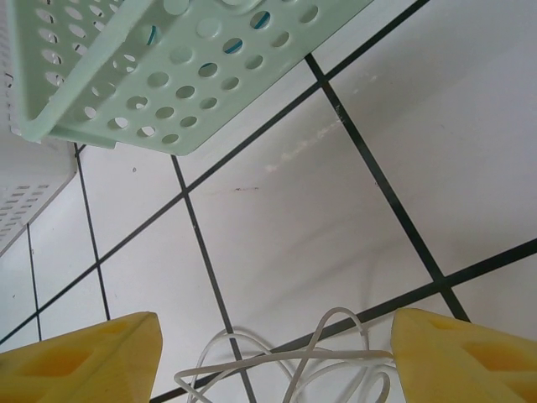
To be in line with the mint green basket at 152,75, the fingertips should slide 5 centimetres left.
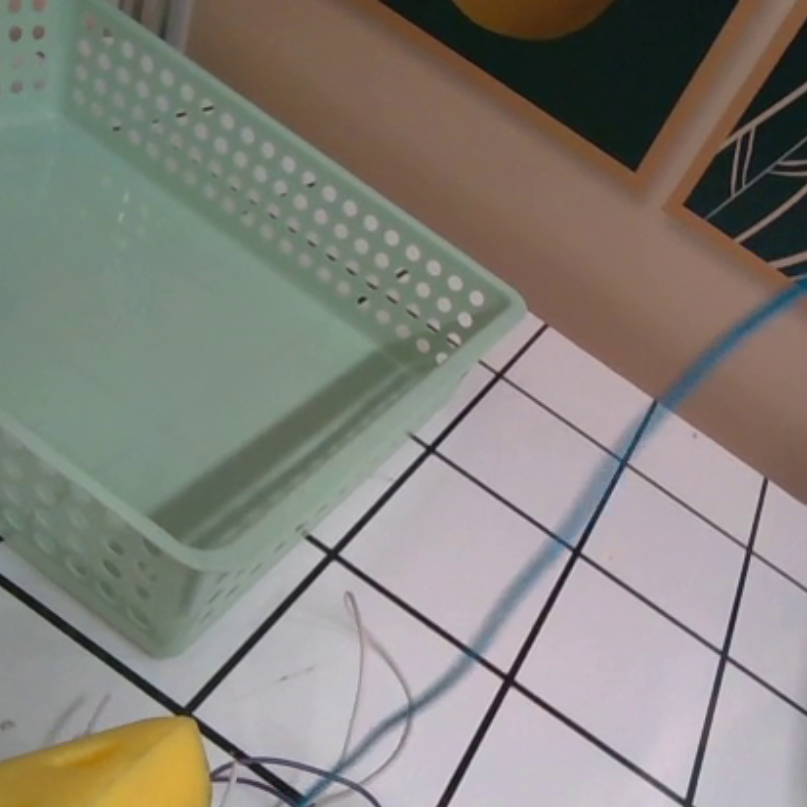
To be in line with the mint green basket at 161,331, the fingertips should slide 18 centimetres left.
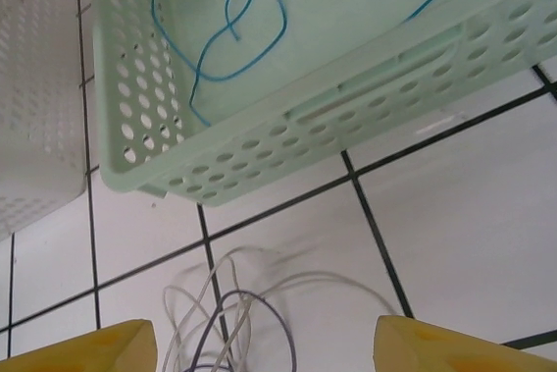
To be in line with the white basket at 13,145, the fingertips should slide 16 centimetres left.
